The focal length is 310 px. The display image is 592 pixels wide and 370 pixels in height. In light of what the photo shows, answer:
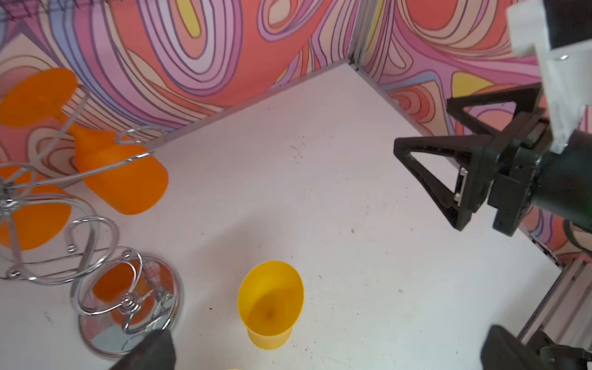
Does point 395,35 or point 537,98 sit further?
point 395,35

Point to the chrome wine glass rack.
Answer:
(130, 317)

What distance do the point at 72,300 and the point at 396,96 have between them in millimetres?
841

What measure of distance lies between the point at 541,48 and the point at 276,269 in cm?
35.4

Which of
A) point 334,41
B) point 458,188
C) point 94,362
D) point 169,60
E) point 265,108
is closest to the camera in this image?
point 458,188

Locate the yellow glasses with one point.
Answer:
[270, 303]

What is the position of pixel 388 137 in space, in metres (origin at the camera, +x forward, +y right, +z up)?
(0.755, 0.234, 0.110)

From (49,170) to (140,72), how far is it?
250 mm

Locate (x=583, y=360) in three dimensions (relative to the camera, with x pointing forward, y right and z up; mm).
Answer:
(383, 378, -215)

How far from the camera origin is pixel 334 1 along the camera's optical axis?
749 millimetres

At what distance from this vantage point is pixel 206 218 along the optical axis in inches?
24.37

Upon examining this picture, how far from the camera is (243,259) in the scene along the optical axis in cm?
58.4

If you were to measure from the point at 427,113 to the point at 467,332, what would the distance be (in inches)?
19.87

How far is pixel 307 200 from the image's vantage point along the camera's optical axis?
653 mm

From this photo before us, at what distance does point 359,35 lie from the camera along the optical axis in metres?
0.868

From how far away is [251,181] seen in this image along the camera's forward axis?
26.24 inches

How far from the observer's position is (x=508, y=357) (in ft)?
0.247

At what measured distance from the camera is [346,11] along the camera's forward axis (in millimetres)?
792

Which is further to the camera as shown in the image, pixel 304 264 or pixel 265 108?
pixel 265 108
